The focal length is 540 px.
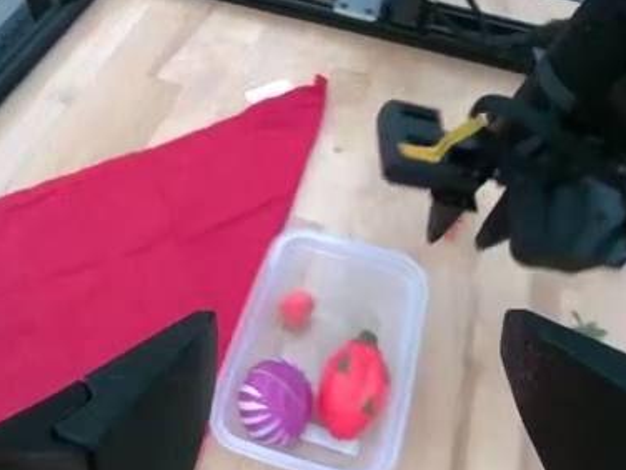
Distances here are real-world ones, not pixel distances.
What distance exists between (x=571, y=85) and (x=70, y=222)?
39.7cm

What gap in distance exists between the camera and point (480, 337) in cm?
43.8

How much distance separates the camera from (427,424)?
0.394 m

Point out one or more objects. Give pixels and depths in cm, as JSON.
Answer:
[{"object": "strawberry", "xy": [350, 389], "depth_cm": 35.7}, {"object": "small red ball", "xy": [298, 307], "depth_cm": 42.1}]

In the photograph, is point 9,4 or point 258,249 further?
point 9,4

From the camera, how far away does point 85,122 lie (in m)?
0.534

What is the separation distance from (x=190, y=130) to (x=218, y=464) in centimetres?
31.7

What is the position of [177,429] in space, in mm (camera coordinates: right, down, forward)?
(-21, 30, 83)

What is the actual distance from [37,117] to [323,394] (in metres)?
0.396

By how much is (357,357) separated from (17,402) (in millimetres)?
240

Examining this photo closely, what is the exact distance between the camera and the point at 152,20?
0.632m

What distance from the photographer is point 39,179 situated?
49.1 cm

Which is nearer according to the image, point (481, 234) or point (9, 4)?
point (481, 234)

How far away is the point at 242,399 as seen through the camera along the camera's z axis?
0.353 meters

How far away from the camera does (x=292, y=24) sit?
65.0cm

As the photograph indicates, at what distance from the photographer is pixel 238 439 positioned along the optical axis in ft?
1.143

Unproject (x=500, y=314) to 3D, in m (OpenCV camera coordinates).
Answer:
(0.158, 0.067, 0.452)

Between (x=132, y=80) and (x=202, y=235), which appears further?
(x=132, y=80)
